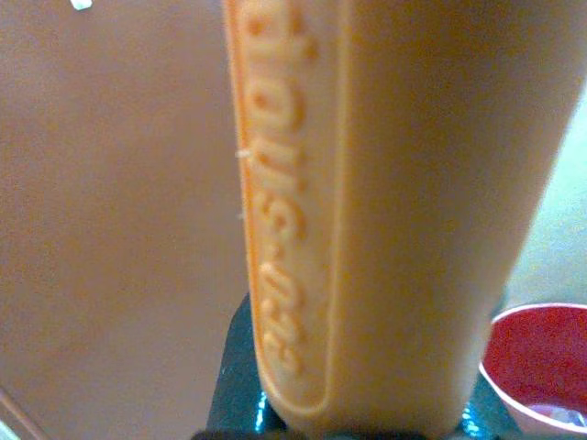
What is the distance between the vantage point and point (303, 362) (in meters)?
0.065

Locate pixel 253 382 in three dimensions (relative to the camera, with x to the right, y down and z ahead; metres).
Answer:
(-0.008, 0.031, 0.071)

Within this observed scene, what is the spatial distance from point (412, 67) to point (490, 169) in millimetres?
17

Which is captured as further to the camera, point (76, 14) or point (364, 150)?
point (76, 14)

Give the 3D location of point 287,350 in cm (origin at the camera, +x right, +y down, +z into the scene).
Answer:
(-0.2, 2.3, 6.7)

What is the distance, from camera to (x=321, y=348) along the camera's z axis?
63mm

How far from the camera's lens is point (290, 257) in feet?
0.201

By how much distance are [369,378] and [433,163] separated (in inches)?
1.44

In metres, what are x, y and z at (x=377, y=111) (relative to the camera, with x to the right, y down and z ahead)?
(0.010, -0.013, 0.046)

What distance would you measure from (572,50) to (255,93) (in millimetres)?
40

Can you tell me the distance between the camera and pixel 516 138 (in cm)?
4.7

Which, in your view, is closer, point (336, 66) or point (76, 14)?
point (336, 66)

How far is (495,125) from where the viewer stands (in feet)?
0.150

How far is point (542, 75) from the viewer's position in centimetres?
4.4

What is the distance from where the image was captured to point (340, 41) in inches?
1.74

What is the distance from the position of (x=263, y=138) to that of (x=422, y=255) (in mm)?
29

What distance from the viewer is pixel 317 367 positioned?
0.064 m

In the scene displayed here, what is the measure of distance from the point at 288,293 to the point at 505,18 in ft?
0.157

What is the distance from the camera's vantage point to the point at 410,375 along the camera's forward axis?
6.1 cm
